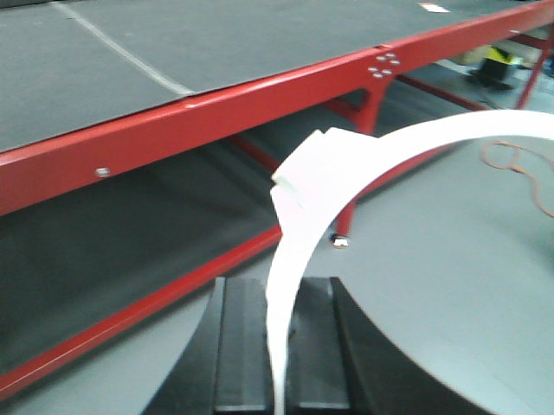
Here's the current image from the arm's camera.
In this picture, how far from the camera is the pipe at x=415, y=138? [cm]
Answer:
11.1 centimetres
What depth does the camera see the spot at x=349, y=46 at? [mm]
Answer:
1019 millimetres
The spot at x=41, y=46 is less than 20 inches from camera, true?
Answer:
no
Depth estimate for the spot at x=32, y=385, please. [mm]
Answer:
1121 millimetres
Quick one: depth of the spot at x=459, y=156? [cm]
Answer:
232.4 centimetres
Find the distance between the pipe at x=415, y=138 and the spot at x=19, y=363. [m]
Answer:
1.320 metres
